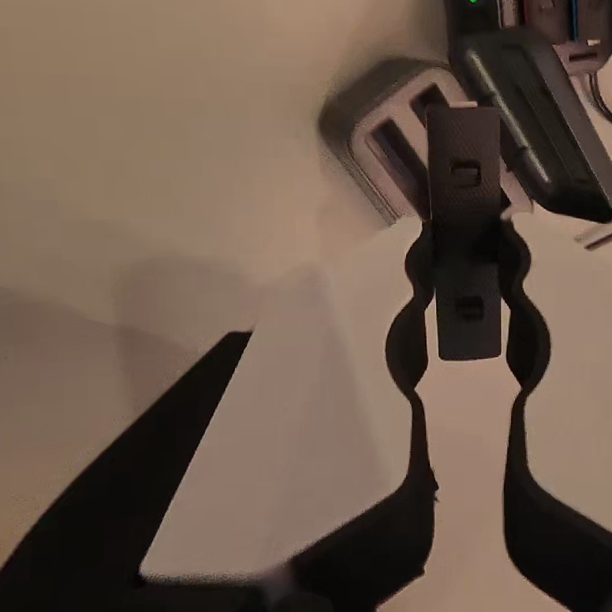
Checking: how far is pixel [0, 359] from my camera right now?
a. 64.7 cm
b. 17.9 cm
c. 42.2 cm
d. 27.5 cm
d
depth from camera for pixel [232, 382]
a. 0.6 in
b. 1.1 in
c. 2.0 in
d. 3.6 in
d
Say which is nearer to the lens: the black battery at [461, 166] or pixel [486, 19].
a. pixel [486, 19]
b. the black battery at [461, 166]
b
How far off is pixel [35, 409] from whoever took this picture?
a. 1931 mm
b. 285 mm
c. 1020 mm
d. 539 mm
b
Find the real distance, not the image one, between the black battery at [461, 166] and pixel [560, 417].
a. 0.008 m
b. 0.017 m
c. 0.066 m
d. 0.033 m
c
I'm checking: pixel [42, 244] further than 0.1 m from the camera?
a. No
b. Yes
b
